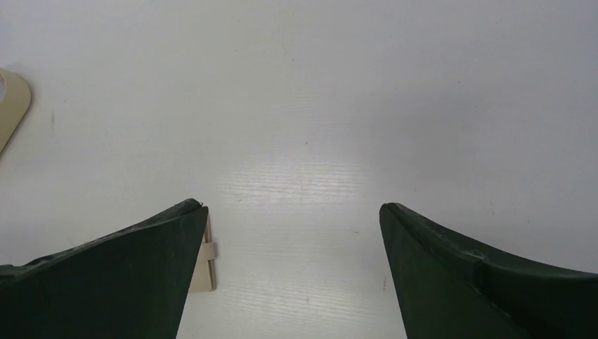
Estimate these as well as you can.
What's the depth of the point at (576,201) in this frame? Give it in centimeters. Just the number.
31.9
Check: the point at (171,270) nearer than 20 centimeters to camera?
yep
How far does the camera sit from the point at (523,77)? Give it in centimeters. Just the number.
34.5
Who is nearer to the camera, the point at (356,54) or the point at (547,272)?
point at (547,272)
Camera-to-point at (192,21) range? Give it in centimeters. Just the number.
45.9
I'd like the distance from the camera to the point at (510,162). Give it in centimeters. Just the number.
33.8
